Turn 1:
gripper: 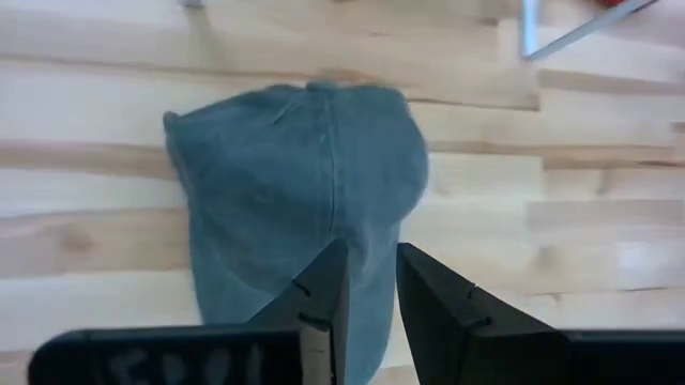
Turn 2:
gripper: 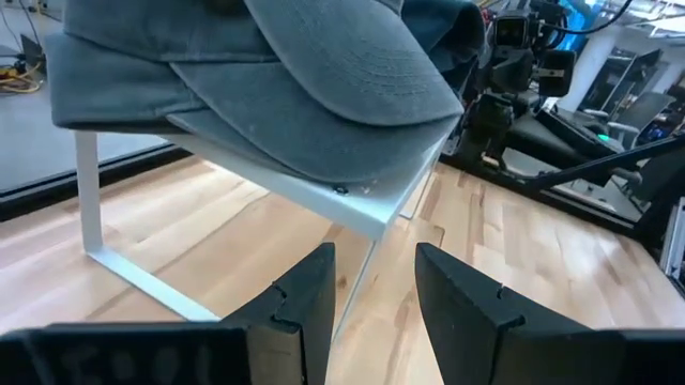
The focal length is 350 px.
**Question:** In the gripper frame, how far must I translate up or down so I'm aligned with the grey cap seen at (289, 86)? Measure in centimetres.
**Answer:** 4.8 cm up

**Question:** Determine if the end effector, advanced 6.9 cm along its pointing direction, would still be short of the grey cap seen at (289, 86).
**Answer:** yes

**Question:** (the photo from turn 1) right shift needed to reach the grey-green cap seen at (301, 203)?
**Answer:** no

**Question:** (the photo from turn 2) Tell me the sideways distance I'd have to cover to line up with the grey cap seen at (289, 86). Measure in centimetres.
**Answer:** 3.9 cm left

